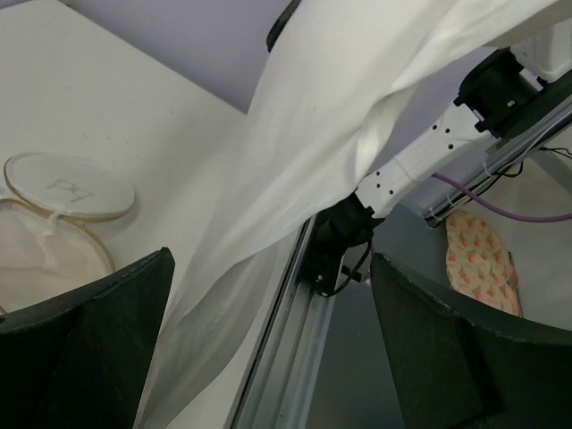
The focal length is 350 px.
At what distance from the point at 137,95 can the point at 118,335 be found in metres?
0.691

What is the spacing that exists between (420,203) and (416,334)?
0.848 meters

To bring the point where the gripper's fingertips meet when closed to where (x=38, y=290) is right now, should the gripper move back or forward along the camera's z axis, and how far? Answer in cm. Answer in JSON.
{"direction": "forward", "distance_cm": 26.4}

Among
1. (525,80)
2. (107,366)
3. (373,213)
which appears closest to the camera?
(107,366)

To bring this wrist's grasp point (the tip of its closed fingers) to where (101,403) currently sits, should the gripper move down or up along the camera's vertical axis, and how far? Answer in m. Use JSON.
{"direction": "down", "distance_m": 0.032}

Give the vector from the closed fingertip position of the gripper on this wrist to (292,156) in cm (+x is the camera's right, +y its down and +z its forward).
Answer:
(0.8, -3.7, -3.6)

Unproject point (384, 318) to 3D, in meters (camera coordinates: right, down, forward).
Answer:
(0.037, 0.037, 0.128)

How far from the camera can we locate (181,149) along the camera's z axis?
654mm

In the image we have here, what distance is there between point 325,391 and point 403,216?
48.0cm

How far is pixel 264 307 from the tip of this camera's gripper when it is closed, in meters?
0.416

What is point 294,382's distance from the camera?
497 millimetres

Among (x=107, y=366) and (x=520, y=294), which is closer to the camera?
(x=107, y=366)

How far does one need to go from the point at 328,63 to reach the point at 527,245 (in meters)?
1.058

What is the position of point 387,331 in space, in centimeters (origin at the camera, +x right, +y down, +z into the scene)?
(3.7, 4.1, 12.5)

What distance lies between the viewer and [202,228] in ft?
1.892

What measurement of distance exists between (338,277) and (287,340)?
0.508 ft

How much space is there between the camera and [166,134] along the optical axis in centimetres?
66.0

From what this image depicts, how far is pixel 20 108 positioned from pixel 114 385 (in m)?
0.629

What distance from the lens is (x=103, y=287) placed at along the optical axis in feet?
0.330

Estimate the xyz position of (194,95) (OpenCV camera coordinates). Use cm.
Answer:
(-19.7, -26.6, 76.2)

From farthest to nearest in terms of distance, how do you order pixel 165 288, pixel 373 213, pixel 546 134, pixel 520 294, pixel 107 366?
pixel 520 294
pixel 546 134
pixel 373 213
pixel 165 288
pixel 107 366

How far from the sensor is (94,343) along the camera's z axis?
0.088m

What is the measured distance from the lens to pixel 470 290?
28.89 inches

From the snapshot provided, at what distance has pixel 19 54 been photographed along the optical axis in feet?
2.017

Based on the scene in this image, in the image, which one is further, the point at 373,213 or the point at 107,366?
the point at 373,213

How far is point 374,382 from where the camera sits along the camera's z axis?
557 mm

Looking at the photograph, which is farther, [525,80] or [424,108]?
[424,108]
